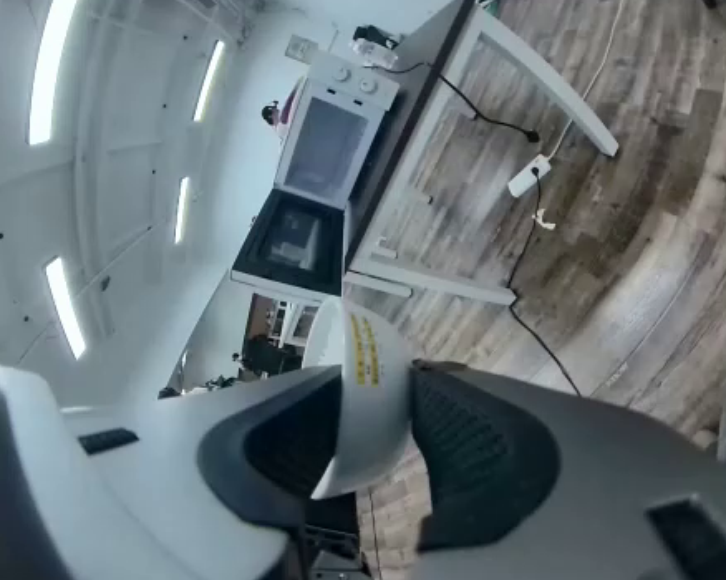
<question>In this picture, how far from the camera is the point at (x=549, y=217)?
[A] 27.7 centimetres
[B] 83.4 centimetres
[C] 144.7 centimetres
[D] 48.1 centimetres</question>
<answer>B</answer>
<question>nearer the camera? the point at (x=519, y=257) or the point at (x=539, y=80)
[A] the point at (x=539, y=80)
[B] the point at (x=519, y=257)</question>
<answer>A</answer>
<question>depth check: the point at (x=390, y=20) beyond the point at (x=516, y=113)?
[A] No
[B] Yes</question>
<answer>B</answer>
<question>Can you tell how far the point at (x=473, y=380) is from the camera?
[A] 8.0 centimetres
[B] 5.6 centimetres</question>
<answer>A</answer>
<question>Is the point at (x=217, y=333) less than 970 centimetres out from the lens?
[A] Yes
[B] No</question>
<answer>A</answer>
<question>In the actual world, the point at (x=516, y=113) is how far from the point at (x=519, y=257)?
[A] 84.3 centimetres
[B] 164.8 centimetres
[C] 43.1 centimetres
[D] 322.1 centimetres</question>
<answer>A</answer>
